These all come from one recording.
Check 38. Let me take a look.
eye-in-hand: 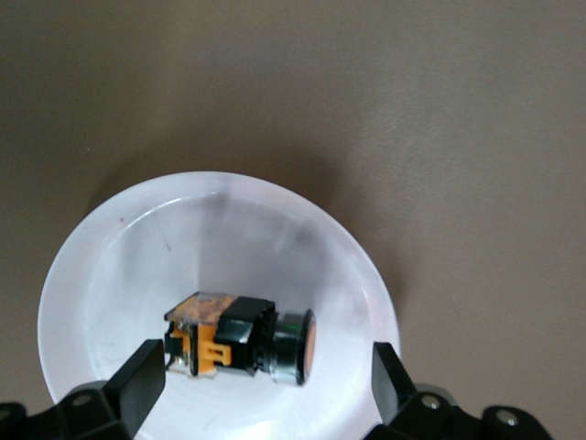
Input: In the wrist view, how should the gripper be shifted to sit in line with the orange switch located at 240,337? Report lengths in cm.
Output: 1.4 cm left and 0.9 cm up should do it.
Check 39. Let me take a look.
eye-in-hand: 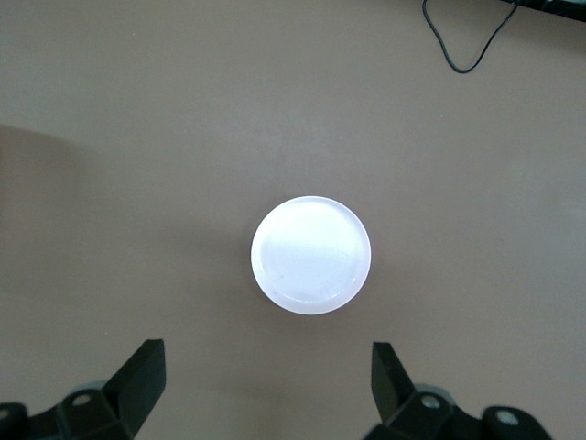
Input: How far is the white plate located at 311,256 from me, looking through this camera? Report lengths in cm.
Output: Somewhere near 56.2 cm.
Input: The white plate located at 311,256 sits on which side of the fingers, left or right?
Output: Right, that's it.
